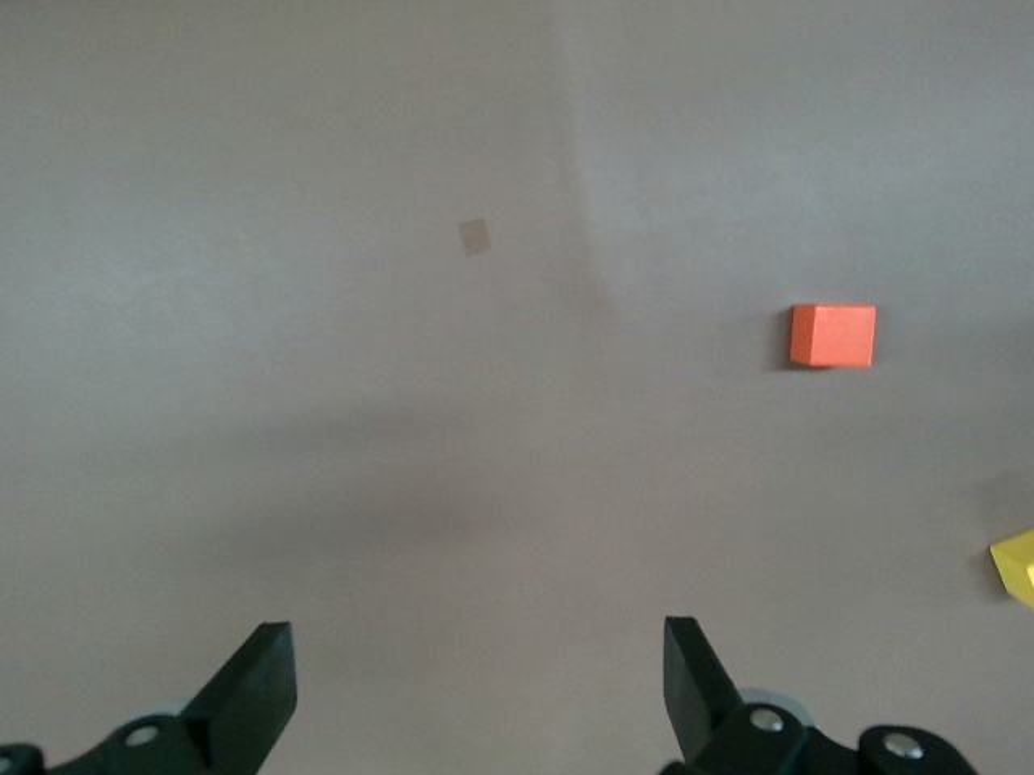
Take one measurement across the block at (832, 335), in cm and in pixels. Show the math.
Actual size ≈ 4.9 cm
Edges: (832, 304), (832, 365)
Size in the image = 365 - 304 = 61 px
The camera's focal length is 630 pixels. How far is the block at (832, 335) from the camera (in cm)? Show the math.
Distance from the camera = focal length · actual size / size in the image = 630 · 4.9 / 61 = 50.6 cm
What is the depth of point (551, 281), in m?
0.553
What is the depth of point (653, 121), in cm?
52.7
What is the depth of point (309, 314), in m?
0.570
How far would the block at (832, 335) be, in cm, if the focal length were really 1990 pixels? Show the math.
Distance from the camera = focal length · actual size / size in the image = 1990 · 4.9 / 61 = 159.9 cm
